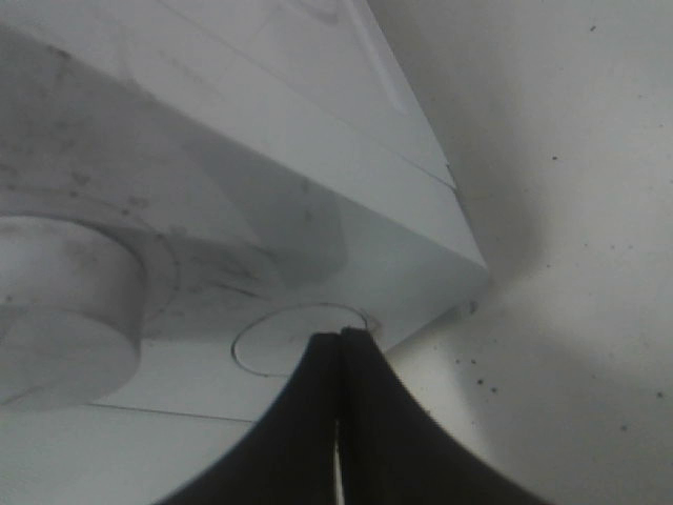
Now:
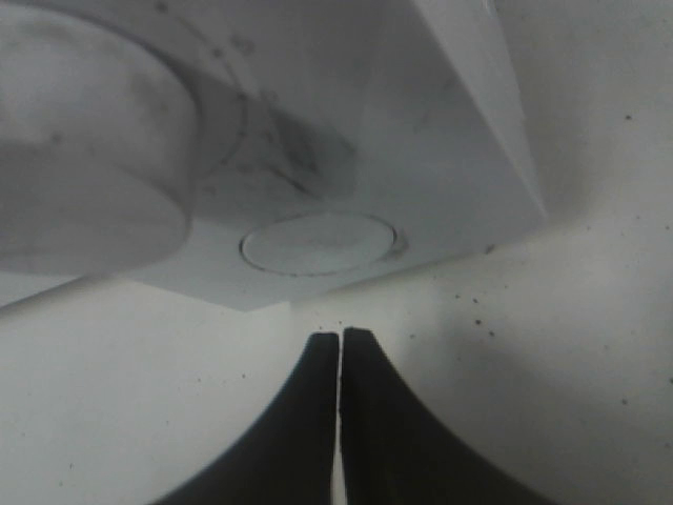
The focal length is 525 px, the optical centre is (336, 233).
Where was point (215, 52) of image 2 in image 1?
[124, 211]
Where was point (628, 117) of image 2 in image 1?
[554, 158]
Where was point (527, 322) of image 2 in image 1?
[521, 369]
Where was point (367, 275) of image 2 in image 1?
hidden
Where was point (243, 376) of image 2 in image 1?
hidden
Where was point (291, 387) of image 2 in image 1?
on the gripper
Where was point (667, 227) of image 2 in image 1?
[616, 246]
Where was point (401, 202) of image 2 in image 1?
[341, 285]
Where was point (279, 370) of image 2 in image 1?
hidden
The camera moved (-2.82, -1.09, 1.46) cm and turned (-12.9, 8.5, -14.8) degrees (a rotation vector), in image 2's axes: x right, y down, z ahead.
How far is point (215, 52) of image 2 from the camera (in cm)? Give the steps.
Same point in image 1: (124, 211)
Lens distortion: small
Without the rotation = (124, 211) rotated by (12.9, -8.5, 14.8) degrees = (45, 12)
Disparity in x = 45 - 215 = -170 px
Pixels from centre = 45 - 336 = -291 px
Depth = (focal length · move right - pixels from centre · move ahead) / disparity = (525 · (-2.82) - (-291) · 1.46) / (-170) = (-1480.5 - (-424.86)) / (-170) = -1055.64 / (-170) = 6.2 cm
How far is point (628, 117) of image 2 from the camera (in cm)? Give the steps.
Same point in image 1: (554, 158)
Lens distortion: small
Without the rotation = (554, 158) rotated by (12.9, -8.5, 14.8) degrees = (502, 89)
Disparity in x = 502 - 628 = -126 px
Pixels from centre = 502 - 336 = 166 px
Depth = (focal length · move right - pixels from centre · move ahead) / disparity = (525 · (-2.82) - 166 · 1.46) / (-126) = (-1480.5 - 242.36) / (-126) = -1722.86 / (-126) = 13.7 cm
